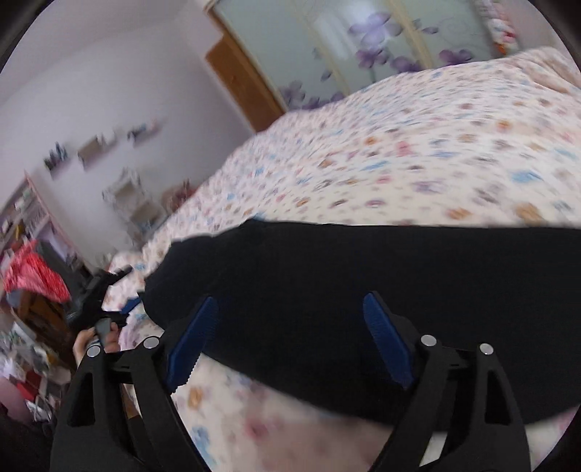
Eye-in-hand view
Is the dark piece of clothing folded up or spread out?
Spread out
How far apart, point to point, are pixel column 196, row 185 and the point at column 243, row 80 in m?
1.68 metres
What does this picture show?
A black garment lies on a pale, patterned sheet in a room, with dark gripper fingers in the foreground and part of a person at the left edge.
Between pixel column 110, row 203 and the point at column 243, row 80, which is nearer the lens?
pixel column 110, row 203
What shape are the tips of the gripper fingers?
They are flat, angled blades with slanted ends.
